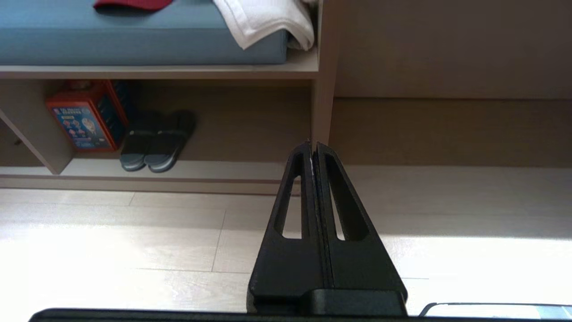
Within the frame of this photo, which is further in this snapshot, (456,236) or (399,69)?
(399,69)

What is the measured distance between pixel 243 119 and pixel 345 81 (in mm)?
457

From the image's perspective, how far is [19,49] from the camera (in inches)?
24.54

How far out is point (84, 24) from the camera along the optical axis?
59.4cm

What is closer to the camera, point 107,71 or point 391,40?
point 107,71

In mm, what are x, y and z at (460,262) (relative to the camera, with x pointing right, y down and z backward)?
(455, 262, -762)

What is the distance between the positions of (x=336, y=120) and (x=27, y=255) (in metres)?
1.064

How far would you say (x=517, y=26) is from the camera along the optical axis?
101.6cm

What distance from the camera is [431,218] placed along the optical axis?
853mm

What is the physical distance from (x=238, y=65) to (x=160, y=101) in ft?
2.133

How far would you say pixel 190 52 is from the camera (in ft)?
2.014

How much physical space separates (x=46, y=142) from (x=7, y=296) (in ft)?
1.363

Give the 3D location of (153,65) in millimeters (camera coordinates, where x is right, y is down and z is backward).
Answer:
(-296, -215, -636)

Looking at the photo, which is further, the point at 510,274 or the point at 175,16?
the point at 510,274

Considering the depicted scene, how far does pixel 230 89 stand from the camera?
118.2 centimetres

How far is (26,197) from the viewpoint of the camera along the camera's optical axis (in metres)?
0.927

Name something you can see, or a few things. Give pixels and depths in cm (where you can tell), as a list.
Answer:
- upright wooden divider (322,81): 62.4 cm
- low shoe shelf (215,172): 89.5 cm
- red cap (132,4)
- folded white towel (263,22): 56.2 cm
- blue cushion (134,40): 60.2 cm

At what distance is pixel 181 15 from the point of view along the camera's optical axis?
598mm
